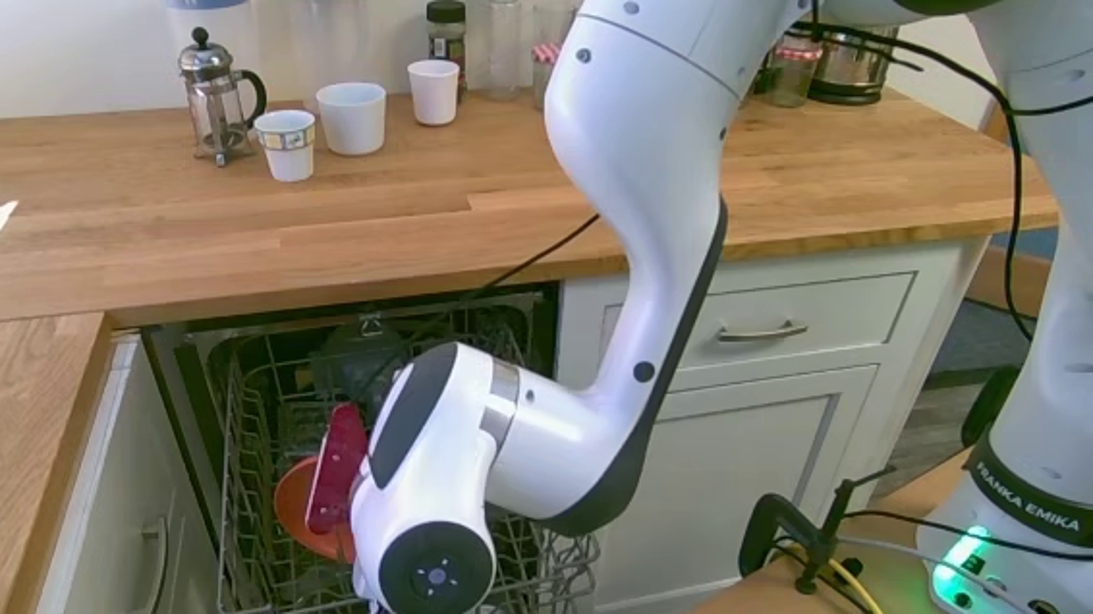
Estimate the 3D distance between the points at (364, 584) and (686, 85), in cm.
44.7
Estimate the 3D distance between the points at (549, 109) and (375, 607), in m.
0.406
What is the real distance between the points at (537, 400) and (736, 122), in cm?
20.6
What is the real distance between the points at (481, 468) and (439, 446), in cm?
3.0
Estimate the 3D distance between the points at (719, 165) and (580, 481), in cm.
21.5
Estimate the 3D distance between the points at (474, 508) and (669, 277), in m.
0.181
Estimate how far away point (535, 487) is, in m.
0.491
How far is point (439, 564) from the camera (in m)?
0.442
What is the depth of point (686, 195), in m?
0.409
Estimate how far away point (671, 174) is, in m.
0.398
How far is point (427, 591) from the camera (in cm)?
44.5
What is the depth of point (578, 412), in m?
0.504
